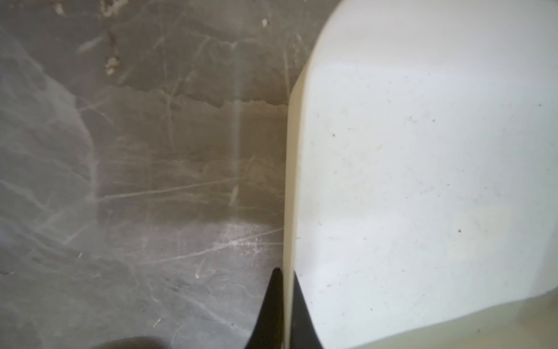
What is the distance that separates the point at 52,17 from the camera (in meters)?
0.074

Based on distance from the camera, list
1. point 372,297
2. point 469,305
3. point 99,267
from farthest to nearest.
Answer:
point 469,305, point 372,297, point 99,267

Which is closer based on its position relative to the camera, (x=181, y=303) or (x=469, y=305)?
(x=181, y=303)

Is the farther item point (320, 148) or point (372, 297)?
point (372, 297)

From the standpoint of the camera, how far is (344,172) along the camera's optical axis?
10.5cm

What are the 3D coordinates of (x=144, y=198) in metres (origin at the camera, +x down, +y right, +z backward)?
(0.011, -0.067, -0.098)

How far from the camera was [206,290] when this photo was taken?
0.391 feet

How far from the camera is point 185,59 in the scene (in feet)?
0.277

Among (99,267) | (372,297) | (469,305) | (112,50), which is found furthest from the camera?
(469,305)

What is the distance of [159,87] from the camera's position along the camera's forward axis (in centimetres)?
8.6

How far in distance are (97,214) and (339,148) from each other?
0.126 m

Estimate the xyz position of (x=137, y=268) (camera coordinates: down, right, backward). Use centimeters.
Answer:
(4.8, -7.8, -10.8)

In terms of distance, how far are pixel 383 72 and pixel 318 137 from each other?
43 millimetres

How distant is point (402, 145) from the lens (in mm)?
107

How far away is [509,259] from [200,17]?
9.82 inches

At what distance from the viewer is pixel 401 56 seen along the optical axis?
0.093 m

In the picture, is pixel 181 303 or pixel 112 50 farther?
pixel 181 303

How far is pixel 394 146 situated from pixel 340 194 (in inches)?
1.49

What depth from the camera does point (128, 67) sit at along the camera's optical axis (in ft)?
0.269

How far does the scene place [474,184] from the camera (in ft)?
0.402

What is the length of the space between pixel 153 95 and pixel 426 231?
0.169 metres

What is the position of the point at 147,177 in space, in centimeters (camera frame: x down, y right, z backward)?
(0.1, -6.4, -9.6)

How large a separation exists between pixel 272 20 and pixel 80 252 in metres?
0.142
